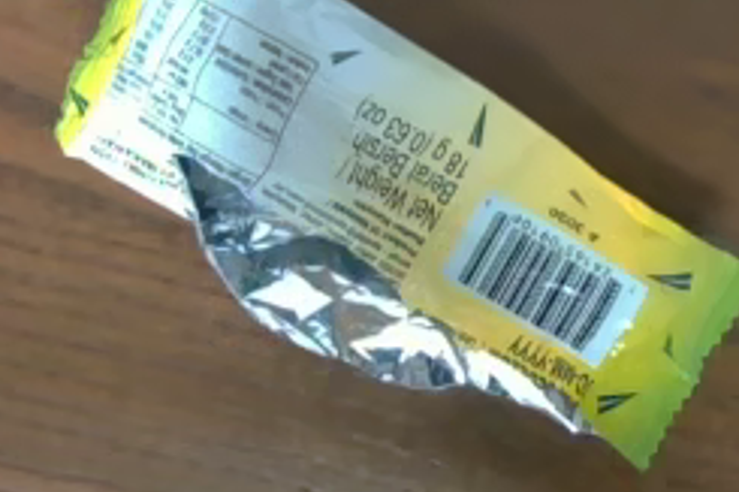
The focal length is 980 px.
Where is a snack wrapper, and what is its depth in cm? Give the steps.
Location: (393, 221)
Edges: (99, 20), (677, 410)
Size in the image = sqrt((677 - 99)^2 + (410 - 20)^2) = 697 px
Actual size: about 13.0 cm
Distance from the camera = focal length * actual size / size in the image = 980 * 13.0 / 697 = 18.3 cm
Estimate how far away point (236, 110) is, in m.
0.172
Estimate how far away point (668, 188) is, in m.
0.199
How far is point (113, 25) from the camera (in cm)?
18.4
